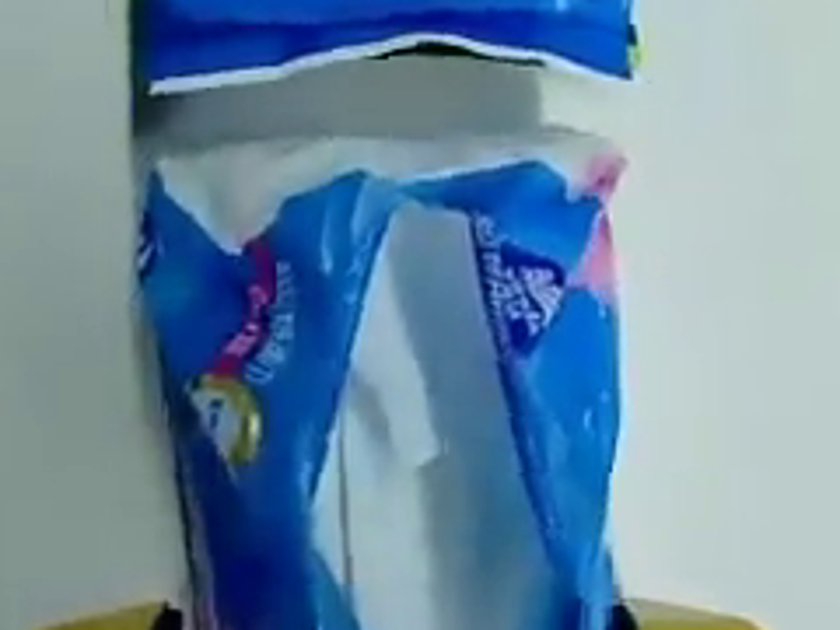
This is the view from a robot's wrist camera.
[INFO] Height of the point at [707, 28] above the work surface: 0 millimetres
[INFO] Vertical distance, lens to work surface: 171 millimetres
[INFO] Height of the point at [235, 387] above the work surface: 48 millimetres
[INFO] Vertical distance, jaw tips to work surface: 45 millimetres
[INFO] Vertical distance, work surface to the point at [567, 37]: 39 millimetres
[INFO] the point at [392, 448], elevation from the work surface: 56 millimetres
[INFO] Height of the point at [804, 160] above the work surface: 0 millimetres
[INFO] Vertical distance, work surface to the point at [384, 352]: 55 millimetres
